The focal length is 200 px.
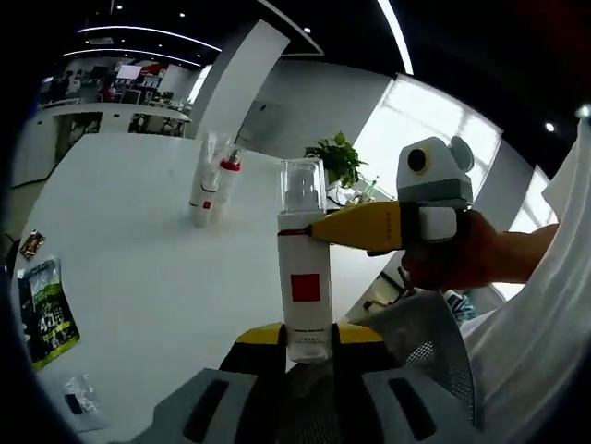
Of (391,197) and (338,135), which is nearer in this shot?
(338,135)

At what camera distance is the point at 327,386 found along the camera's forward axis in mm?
189

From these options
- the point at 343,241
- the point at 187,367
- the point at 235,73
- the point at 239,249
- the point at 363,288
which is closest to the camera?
the point at 343,241

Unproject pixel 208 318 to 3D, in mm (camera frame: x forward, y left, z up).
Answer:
(207, 121, -107)

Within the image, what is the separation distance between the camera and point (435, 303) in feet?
0.652

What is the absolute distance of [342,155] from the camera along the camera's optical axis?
1074mm

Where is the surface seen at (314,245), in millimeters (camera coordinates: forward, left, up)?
(94, -5, -6)

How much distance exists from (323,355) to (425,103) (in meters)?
3.045

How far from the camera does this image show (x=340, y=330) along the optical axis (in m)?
0.092

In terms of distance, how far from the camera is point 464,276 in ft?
0.474

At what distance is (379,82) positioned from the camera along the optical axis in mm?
2079

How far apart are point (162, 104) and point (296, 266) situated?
17.199 ft

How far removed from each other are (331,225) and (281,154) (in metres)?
3.163

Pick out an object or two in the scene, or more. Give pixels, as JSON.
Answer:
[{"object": "green packet", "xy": [44, 310]}, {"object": "white desk", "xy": [129, 250]}, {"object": "small clear packet", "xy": [81, 400]}]

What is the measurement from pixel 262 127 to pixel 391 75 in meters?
2.346

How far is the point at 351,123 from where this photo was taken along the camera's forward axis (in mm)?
2394

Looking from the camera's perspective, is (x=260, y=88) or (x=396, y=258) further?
(x=260, y=88)

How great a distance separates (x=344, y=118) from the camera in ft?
7.950
